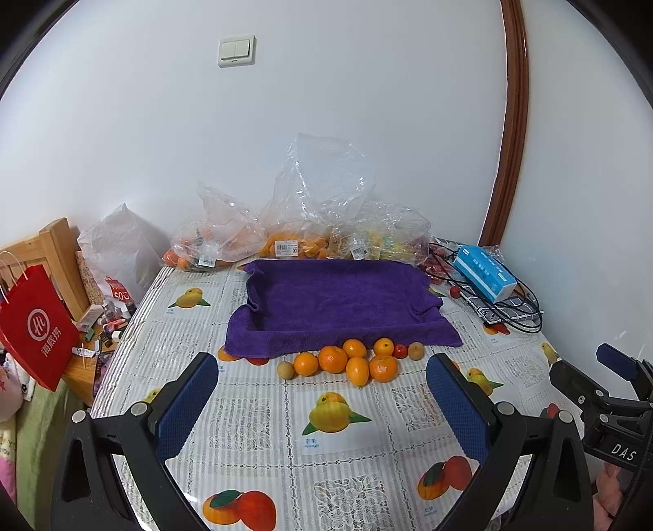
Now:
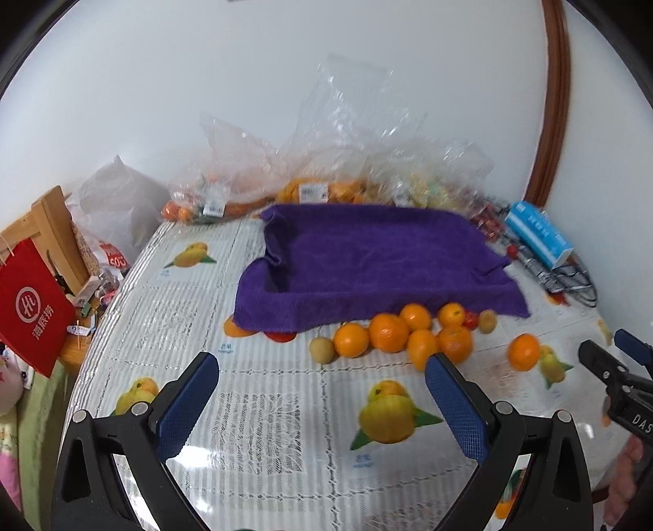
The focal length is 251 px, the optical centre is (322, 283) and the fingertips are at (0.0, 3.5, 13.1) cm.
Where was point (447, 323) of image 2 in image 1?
[379, 352]
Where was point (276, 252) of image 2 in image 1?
[255, 301]
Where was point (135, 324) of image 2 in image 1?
[148, 349]
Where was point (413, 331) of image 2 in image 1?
[350, 358]
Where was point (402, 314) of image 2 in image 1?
[344, 346]
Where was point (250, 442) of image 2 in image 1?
[236, 429]
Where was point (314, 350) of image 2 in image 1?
[280, 371]
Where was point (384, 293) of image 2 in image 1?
[333, 331]
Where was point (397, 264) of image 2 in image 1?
[348, 308]
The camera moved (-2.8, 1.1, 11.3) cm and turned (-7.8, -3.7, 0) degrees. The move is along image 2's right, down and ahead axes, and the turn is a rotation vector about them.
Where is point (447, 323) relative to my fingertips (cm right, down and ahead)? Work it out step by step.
Match in image 1: (379, 352)
Lens distortion: too large to triangulate
Depth ≈ 24.7 cm
Right of the camera ≈ 13.5 cm
Down from the camera ≈ 4.3 cm
From the fingertips = (right, down, depth) - fingertips = (13.5, 4.3, 24.7) - (0.0, 3.5, 13.1) = (13.5, 0.8, 11.6) cm
Would closing now pinch that exact spot? no
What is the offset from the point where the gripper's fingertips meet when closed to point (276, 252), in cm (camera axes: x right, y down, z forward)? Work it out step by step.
Match in image 1: (255, 301)
Lens distortion: too large to triangulate
Depth ≈ 30.8 cm
Right of the camera = (x - centre x) · depth / focal length = (276 - 322) · 30.8 / 251 = -5.6 cm
Down from the camera = (y - centre y) · depth / focal length = (252 - 283) · 30.8 / 251 = -3.8 cm
From the fingertips = (right, down, depth) - fingertips = (-5.6, -3.8, 30.8) - (0.0, 3.5, 13.1) = (-5.6, -7.3, 17.7) cm
Would closing now pinch that exact spot? no
